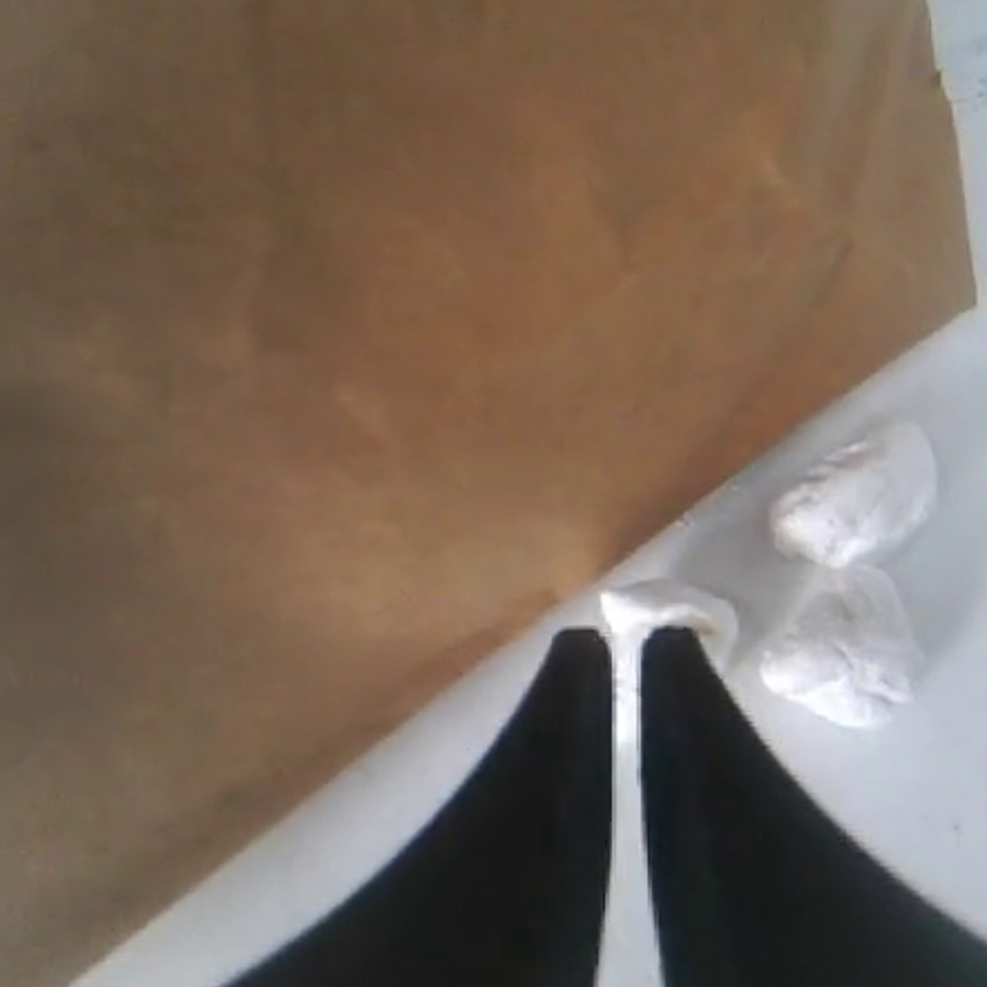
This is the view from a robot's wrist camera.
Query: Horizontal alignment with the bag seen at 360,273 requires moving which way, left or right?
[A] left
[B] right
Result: [A] left
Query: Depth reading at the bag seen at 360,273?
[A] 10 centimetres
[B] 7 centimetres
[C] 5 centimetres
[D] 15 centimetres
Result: [A] 10 centimetres
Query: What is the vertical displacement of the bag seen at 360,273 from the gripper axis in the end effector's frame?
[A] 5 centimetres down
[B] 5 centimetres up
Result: [B] 5 centimetres up
